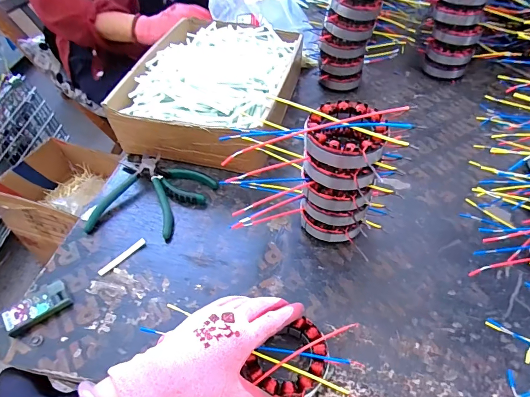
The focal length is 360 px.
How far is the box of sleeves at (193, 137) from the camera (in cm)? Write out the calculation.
Endpoints: (113, 89), (283, 118)
Physical size ≈ 29.7 cm
Apparent size = √((283 − 113)² + (118 − 89)²) = 172 px
Depth = focal length × physical size ÷ apparent size = 360 × 29.7 ÷ 172 = 62.2 cm
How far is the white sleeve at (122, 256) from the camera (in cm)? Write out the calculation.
Endpoints: (99, 275), (145, 240)
Physical size ≈ 7.5 cm
Apparent size = √((145 − 99)² + (275 − 240)²) = 58 px
Depth = focal length × physical size ÷ apparent size = 360 × 7.5 ÷ 58 = 46.6 cm
